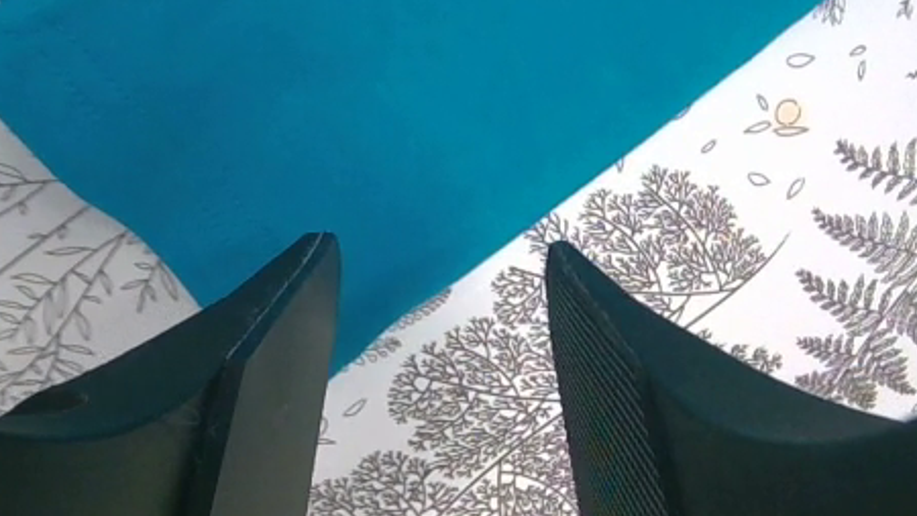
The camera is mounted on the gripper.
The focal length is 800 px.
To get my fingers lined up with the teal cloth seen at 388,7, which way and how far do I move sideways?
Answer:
11 millimeters to the left.
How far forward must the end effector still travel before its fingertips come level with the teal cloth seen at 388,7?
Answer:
Approx. 60 millimeters.
